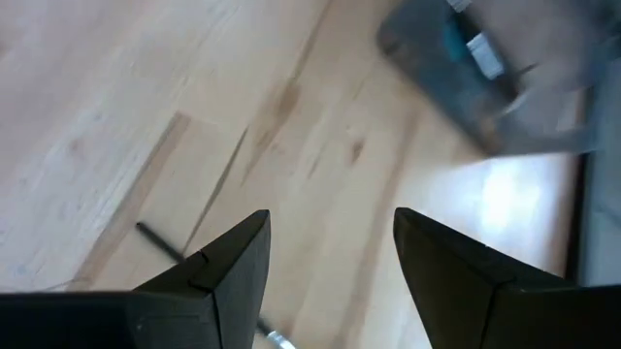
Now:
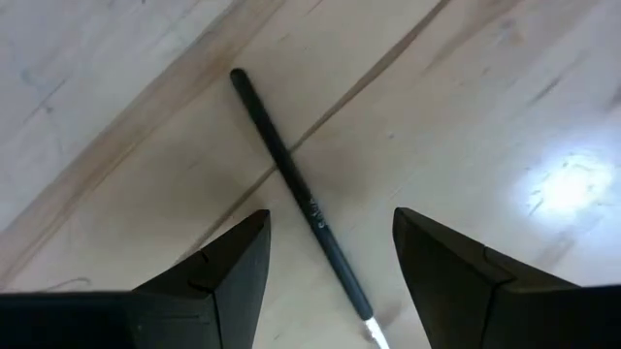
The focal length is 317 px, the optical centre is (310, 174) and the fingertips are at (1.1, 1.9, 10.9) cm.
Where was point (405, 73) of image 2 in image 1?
[232, 190]
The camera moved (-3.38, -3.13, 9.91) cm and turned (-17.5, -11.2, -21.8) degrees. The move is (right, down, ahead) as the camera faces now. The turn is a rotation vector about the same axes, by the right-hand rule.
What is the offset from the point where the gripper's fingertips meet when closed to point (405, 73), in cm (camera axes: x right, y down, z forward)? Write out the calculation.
Same point in image 1: (232, 190)
Lens distortion: small
With the camera's turn undone = (232, 190) rotated by (17.5, 11.2, 21.8) degrees = (311, 75)
Parallax in x = 311 - 405 = -94 px
Pixels from centre = 311 - 310 = 1 px
Depth = (focal length * move right - pixels from centre * move ahead) / parallax = (317 * (-3.38) - 1 * 9.91) / (-94) = (-1071.46 - 9.91) / (-94) = -1081.37 / (-94) = 11.5 cm
Right of the camera = (x - centre x) * depth / focal length = (405 - 310) * 11.5 / 317 = 3.4 cm
Down from the camera = (y - centre y) * depth / focal length = (73 - 174) * 11.5 / 317 = -3.7 cm
From the fingertips = (right, down, depth) - fingertips = (3.4, -3.7, 11.5) - (1.1, 1.9, 10.9) = (2.3, -5.6, 0.6) cm
Would the fingertips close on that exact spot? no
